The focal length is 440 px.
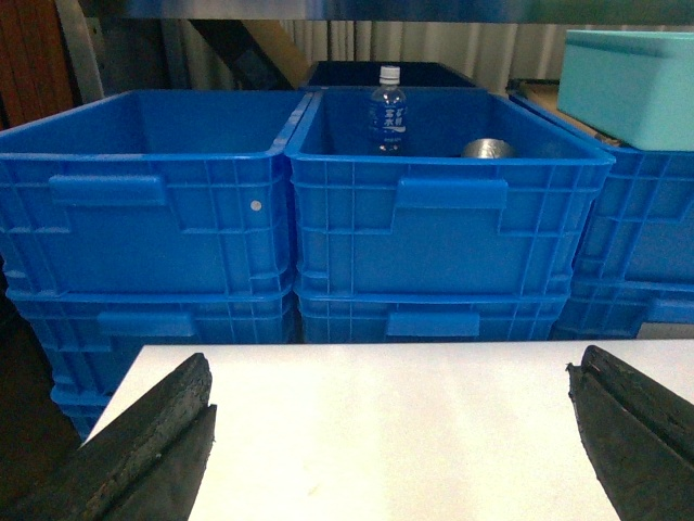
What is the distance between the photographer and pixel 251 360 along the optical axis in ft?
1.53

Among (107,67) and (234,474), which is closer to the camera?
(234,474)

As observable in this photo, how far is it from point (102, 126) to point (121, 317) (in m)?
0.33

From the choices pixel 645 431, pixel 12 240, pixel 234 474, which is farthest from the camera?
pixel 12 240

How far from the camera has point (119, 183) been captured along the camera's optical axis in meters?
0.40

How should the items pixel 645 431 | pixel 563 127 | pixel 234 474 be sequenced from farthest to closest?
pixel 563 127
pixel 234 474
pixel 645 431

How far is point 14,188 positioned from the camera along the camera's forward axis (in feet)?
1.34

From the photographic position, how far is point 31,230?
432mm

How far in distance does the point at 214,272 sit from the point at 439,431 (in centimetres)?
27.4

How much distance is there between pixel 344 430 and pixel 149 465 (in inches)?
13.35

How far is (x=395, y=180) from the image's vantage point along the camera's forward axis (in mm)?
411

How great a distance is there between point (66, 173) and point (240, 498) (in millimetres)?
327

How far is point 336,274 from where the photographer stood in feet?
1.54

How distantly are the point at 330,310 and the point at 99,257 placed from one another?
24.7cm

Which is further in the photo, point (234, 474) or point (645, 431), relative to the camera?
point (234, 474)

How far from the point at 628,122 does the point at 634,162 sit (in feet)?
0.14

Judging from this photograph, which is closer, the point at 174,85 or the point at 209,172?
the point at 209,172

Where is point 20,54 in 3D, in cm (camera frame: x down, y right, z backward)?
(-39.6, -61.4, -79.7)

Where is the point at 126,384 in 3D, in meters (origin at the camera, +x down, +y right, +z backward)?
(0.113, -0.230, -0.436)

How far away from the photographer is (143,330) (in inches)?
18.99

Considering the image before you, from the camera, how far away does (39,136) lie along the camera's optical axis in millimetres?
499

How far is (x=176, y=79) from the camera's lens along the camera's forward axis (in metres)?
1.00

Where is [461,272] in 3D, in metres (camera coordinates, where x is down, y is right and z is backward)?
(0.002, 0.112, -0.470)
